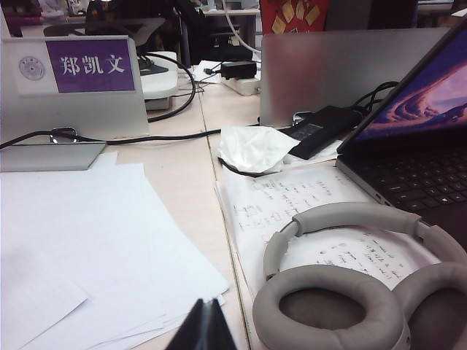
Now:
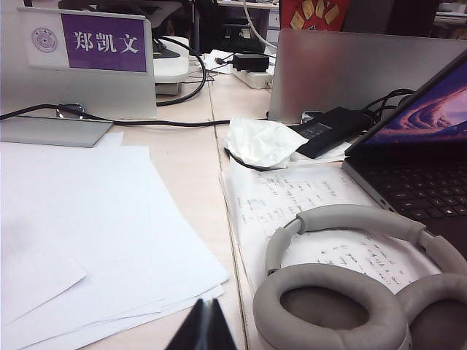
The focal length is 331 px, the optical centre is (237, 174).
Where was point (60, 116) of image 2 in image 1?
[54, 141]
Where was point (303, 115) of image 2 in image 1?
[294, 117]
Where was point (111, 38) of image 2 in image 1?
[97, 60]
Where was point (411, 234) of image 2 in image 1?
[408, 226]
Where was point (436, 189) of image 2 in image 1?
[431, 179]
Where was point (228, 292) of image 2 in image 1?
[229, 302]
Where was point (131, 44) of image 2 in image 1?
[117, 64]
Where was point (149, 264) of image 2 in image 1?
[150, 280]
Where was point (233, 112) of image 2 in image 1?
[225, 121]
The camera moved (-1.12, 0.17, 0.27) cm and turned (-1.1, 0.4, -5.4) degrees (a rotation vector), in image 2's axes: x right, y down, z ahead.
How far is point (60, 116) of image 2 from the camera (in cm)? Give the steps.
Match in image 1: (54, 141)
Lens distortion: small
With the camera's turn undone = (54, 141) rotated by (1.1, -0.4, 5.4) degrees = (55, 117)
Disparity in x = 55 - 60 = -5 px, too small to triangulate
Depth ≈ 56.7 cm
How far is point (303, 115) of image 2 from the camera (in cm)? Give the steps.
Match in image 1: (294, 117)
Lens distortion: small
With the camera's turn undone = (294, 117) rotated by (1.1, -0.4, 5.4) degrees = (297, 116)
Disparity in x = 297 - 303 = -6 px, too small to triangulate
Depth ≈ 62.6 cm
